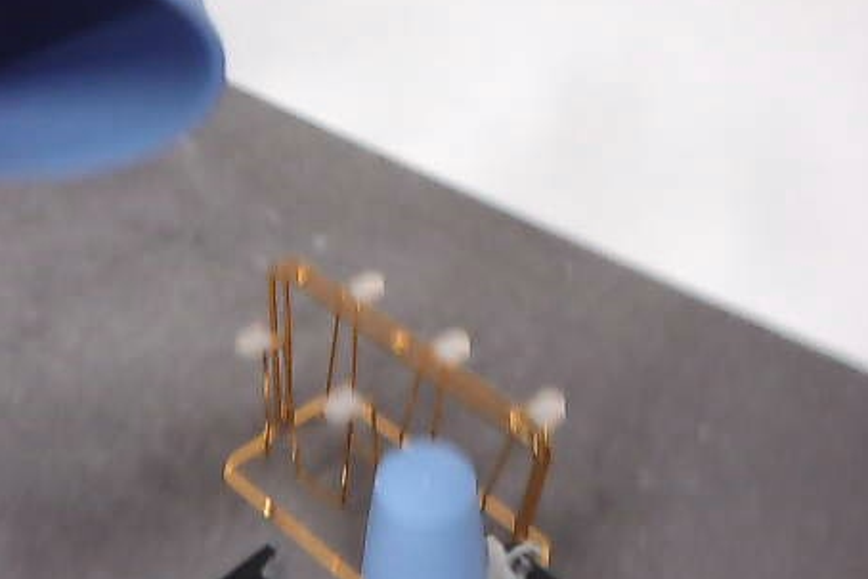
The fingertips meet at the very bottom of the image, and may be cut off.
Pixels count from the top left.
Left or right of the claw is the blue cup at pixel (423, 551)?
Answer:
right
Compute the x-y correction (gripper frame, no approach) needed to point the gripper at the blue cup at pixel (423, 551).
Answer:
1.2 centimetres right; 17.0 centimetres down
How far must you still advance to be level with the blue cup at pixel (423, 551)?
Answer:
28.6 centimetres
